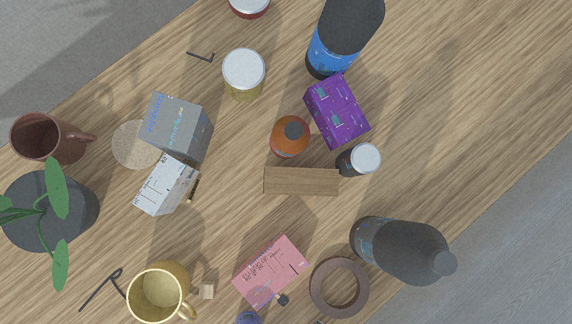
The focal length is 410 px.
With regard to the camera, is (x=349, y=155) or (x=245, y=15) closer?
(x=349, y=155)

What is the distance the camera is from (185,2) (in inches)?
51.24

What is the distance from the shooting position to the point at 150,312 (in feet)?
2.344

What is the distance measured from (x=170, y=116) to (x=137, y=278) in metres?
0.293

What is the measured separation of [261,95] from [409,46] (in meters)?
0.321

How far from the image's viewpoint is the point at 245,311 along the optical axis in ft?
2.529

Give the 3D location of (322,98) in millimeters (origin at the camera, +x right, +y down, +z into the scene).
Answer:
(66, -114, 742)

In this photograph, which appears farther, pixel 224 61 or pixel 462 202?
pixel 462 202

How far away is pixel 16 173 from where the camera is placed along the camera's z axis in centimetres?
76.2

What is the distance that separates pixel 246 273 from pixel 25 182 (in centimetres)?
38.2

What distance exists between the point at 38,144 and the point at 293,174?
46.7 cm

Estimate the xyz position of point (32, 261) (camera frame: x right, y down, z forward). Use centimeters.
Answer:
(-46.1, 18.1, 75.1)

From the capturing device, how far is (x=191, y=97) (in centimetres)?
80.2

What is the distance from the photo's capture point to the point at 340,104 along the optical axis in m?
0.744

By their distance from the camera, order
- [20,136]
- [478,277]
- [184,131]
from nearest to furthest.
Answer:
[184,131], [20,136], [478,277]

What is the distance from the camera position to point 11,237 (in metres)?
0.642

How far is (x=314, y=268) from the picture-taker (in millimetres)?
789
